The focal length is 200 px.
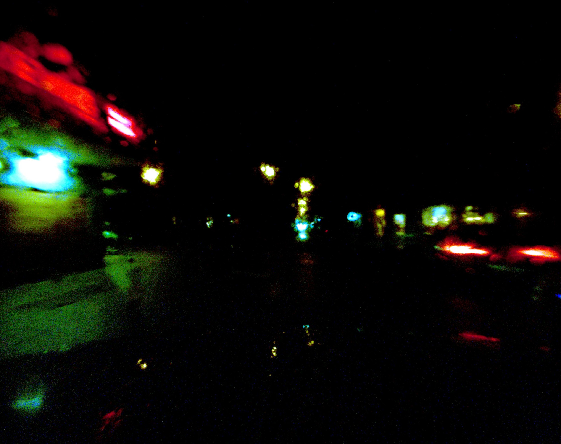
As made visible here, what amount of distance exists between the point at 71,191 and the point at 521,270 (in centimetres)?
1153

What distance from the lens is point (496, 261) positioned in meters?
4.14

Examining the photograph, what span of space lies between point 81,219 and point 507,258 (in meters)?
11.2

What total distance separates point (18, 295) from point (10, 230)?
155 centimetres

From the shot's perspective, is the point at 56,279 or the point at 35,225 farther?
the point at 56,279

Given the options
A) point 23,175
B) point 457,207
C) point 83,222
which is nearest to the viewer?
point 23,175

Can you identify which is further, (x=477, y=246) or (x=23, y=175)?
(x=23, y=175)

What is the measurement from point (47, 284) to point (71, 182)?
296 cm

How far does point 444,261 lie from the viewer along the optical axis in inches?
205

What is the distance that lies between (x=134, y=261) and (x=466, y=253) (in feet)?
39.4

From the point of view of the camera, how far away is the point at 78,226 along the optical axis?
6167 mm

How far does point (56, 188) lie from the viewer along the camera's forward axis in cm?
559

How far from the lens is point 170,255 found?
11.2 m

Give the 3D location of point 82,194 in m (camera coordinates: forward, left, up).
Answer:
(6.27, 6.33, 0.95)

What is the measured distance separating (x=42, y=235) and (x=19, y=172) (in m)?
1.65

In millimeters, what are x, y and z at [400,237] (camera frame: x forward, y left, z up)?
(20763, -12548, -1407)

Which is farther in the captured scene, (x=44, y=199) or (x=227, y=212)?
(x=227, y=212)

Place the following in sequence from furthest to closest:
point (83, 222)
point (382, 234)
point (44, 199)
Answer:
point (382, 234) > point (83, 222) > point (44, 199)

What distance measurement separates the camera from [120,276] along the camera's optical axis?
6340mm

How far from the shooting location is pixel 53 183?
552 centimetres

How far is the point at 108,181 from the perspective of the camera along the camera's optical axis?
8346mm

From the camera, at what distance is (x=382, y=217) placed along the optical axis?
22.5 meters

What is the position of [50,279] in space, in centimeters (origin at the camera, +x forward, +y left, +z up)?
(541, 635, -151)
